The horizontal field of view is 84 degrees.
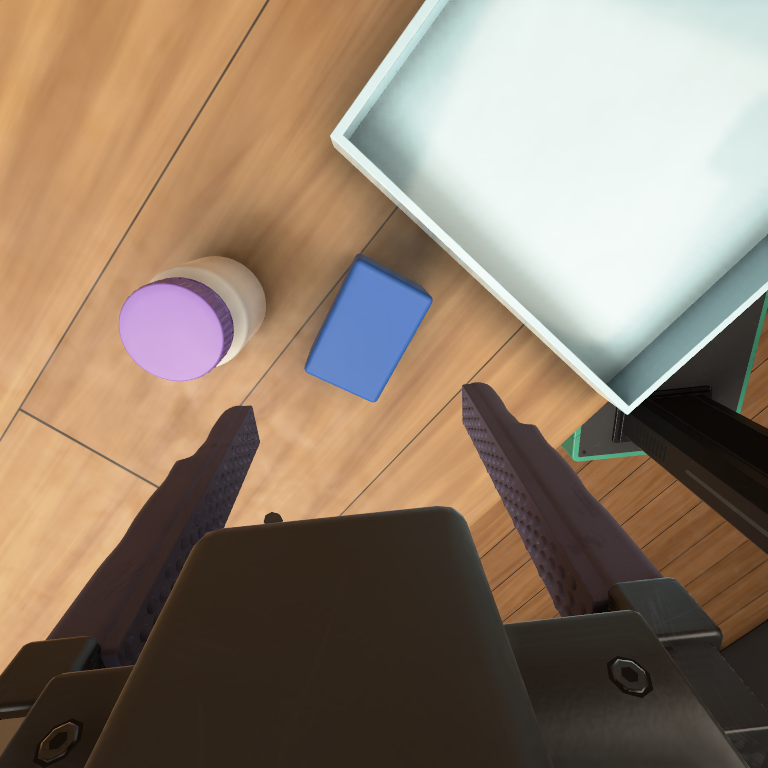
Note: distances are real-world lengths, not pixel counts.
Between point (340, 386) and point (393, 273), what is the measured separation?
90mm

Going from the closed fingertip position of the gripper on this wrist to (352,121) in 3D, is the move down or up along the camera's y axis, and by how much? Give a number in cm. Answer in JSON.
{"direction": "up", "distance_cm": 16.9}

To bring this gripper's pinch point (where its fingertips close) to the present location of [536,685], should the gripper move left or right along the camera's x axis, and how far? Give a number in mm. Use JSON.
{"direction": "right", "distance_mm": 28}

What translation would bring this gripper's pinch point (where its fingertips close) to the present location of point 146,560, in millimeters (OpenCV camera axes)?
(-40, 25, -79)

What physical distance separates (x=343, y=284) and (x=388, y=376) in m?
0.073

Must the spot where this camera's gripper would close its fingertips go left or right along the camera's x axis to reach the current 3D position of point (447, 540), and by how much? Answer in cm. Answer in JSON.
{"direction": "right", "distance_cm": 1.6}

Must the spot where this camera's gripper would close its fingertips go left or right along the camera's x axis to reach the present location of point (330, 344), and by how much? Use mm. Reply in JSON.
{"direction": "left", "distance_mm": 28}

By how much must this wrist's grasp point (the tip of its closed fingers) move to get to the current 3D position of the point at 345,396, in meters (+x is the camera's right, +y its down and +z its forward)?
(-0.024, -0.001, 0.201)

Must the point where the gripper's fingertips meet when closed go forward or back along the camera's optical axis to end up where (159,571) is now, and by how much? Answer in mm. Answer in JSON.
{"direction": "back", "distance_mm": 81}

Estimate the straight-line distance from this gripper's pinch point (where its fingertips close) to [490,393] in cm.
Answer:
5.1

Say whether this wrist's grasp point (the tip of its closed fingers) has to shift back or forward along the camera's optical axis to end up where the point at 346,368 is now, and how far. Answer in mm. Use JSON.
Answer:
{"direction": "forward", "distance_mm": 139}

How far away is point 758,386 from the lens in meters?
1.251

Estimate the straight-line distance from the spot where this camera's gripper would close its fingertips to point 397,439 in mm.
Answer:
225

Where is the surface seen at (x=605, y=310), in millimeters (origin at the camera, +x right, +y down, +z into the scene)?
(181, -60, 348)

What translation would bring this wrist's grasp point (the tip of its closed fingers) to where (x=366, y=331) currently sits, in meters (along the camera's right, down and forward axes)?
(-0.003, -0.048, 0.130)

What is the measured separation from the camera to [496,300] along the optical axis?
0.346 m

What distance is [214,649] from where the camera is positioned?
1.37 inches

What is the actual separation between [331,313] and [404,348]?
57 millimetres

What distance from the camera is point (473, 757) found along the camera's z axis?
2.7 cm

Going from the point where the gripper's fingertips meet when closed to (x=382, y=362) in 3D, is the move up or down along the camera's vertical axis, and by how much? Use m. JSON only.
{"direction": "up", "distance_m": 0.027}
